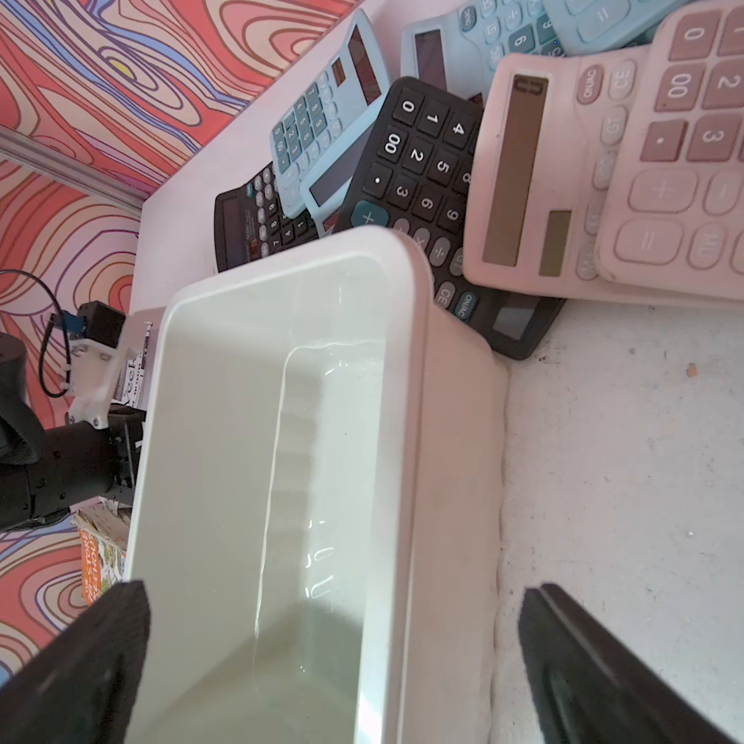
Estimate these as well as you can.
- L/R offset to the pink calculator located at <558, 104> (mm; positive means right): 116
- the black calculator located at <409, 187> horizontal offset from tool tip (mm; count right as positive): 40
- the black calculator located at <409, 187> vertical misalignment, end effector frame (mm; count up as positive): 67
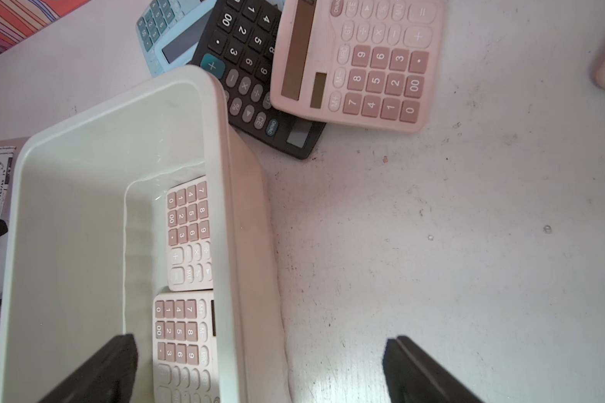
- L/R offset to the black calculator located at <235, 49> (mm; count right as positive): -32
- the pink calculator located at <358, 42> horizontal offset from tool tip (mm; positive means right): 87
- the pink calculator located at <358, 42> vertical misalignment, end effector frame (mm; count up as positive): 107
